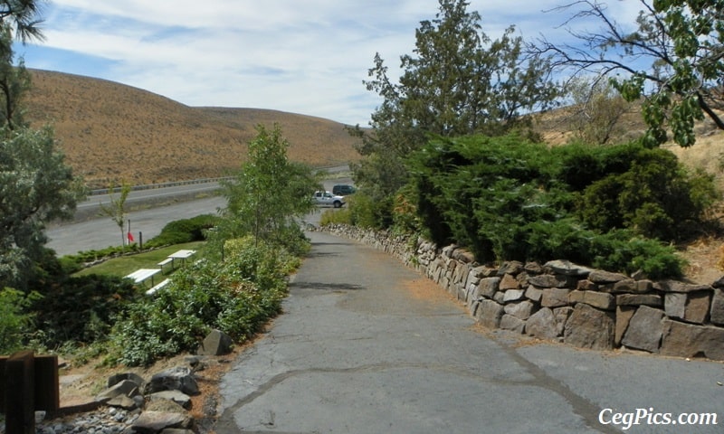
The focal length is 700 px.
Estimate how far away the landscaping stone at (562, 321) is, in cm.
876.6
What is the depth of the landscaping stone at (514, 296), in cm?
966.8
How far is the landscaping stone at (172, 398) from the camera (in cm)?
656.6
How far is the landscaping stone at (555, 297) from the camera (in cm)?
893.8
